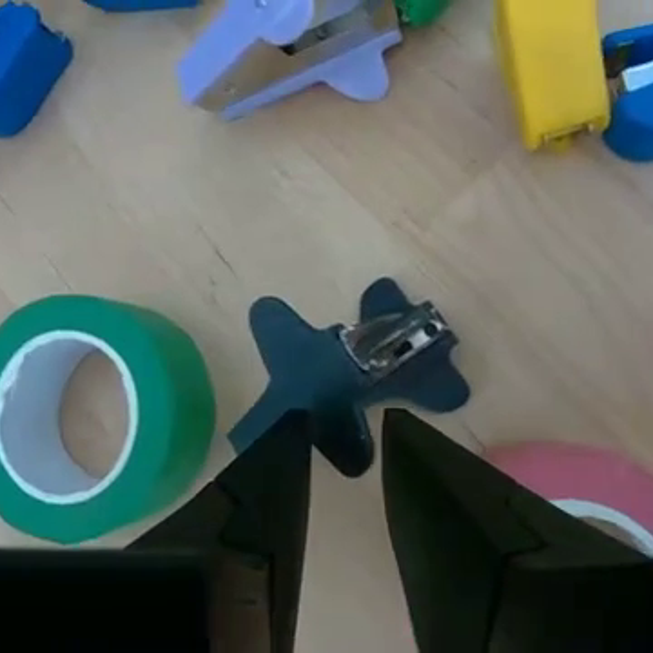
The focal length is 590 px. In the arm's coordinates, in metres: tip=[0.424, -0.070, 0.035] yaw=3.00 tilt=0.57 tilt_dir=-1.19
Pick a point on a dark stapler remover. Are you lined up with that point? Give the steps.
Dark stapler remover: pixel (350, 369)
Spot straight below the gripper: (351, 433)
Error right in the image ≈ 0.001 m
Error up in the image ≈ 0.012 m
Image right, in the arm's axes = (cos(yaw), sin(yaw)) = (cos(3.00), sin(3.00)) = (-0.990, 0.141)
Image up, in the arm's axes = (-sin(yaw), cos(yaw)) = (-0.141, -0.990)
Move = error right · image right + error up · image up = 0.001 · (-0.990, 0.141) + 0.012 · (-0.141, -0.990) = (-0.003, -0.012) m
New position = tip + move = (0.424, -0.070) + (-0.003, -0.012) = (0.421, -0.082) m
Distance to move = √((-0.003)² + (-0.012)²) = 0.012 m
Lined up (within 0.02 m)? 0.012 < 0.02, so yes
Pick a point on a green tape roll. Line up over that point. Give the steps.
Green tape roll: pixel (82, 416)
Spot straight below the gripper: (351, 433)
Error right in the image ≈ -0.084 m
Error up in the image ≈ 0.003 m
Image right, in the arm's axes = (cos(yaw), sin(yaw)) = (cos(3.00), sin(3.00)) = (-0.990, 0.141)
Image up, in the arm's axes = (-sin(yaw), cos(yaw)) = (-0.141, -0.990)
Move = error right · image right + error up · image up = -0.084 · (-0.990, 0.141) + 0.003 · (-0.141, -0.990) = (0.083, -0.015) m
New position = tip + move = (0.424, -0.070) + (0.083, -0.015) = (0.507, -0.085) m
Distance to move = √(0.083² + (-0.015)²) = 0.084 m
Lined up to begin with (within 0.02 m)? 0.084 ≥ 0.02, so no
